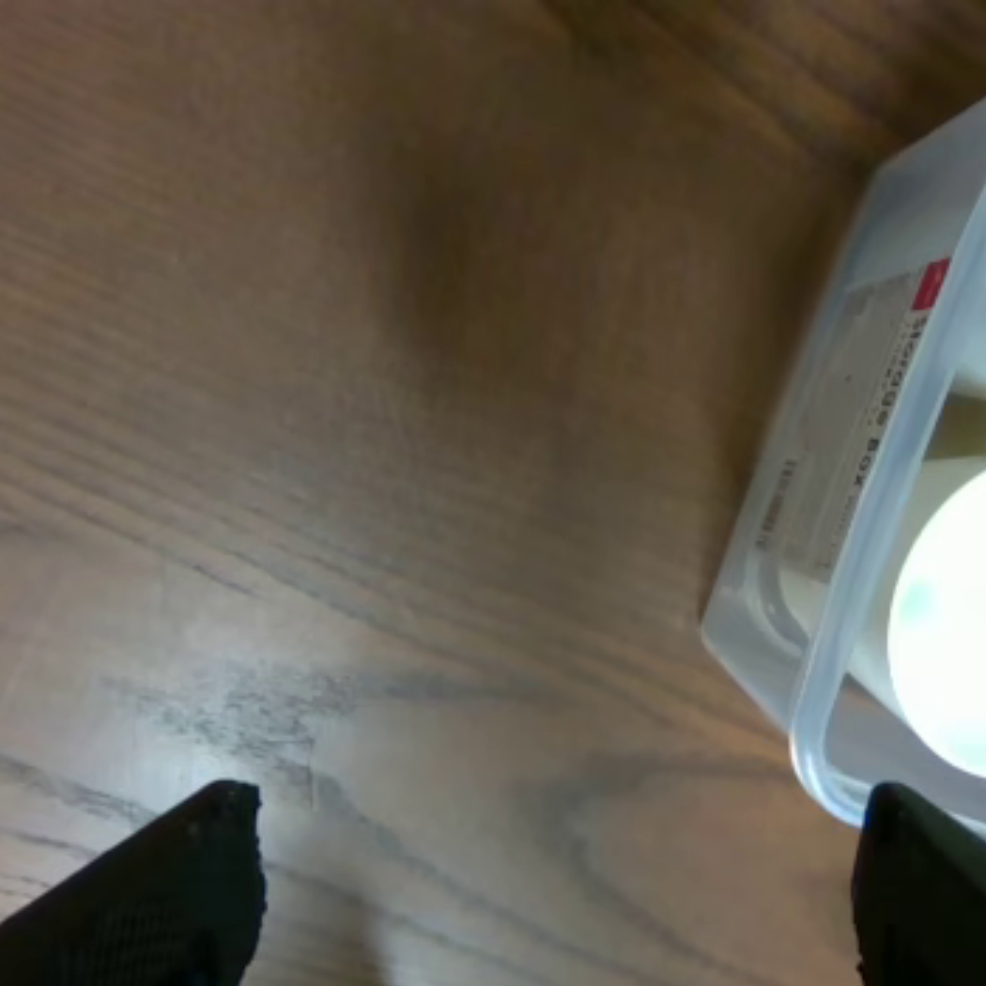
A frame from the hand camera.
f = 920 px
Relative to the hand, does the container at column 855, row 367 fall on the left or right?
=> Right
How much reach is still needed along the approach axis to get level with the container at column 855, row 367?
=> 16.9 centimeters
